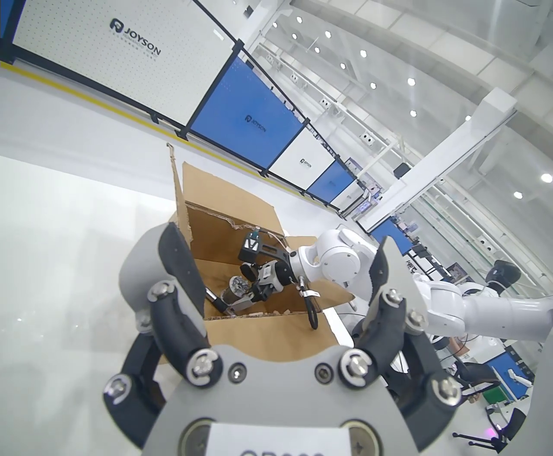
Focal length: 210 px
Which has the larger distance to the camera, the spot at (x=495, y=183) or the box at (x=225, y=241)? the spot at (x=495, y=183)
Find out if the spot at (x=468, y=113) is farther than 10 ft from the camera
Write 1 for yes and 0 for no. 1
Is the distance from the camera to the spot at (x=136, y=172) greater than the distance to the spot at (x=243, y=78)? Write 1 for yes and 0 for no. 0
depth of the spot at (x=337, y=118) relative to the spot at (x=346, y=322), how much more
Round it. about 19 ft
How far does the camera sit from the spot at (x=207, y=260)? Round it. about 2 ft
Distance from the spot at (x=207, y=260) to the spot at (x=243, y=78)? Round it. about 8 ft
